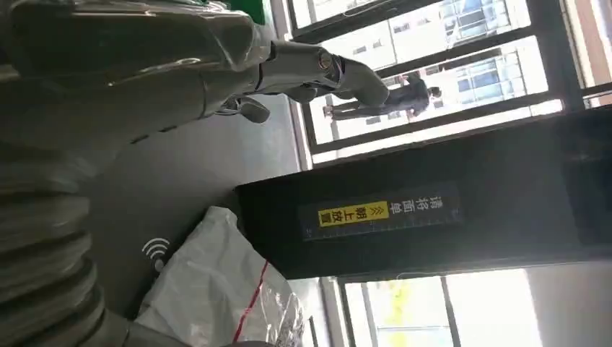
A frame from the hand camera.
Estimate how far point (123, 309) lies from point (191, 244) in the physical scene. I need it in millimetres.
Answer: Looks like 95 mm.
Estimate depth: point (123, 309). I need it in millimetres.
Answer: I'd say 249 mm.
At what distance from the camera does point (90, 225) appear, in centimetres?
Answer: The camera is 24.2 cm from point (90, 225).
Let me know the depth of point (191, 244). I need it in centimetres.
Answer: Roughly 33.4 cm from the viewpoint.
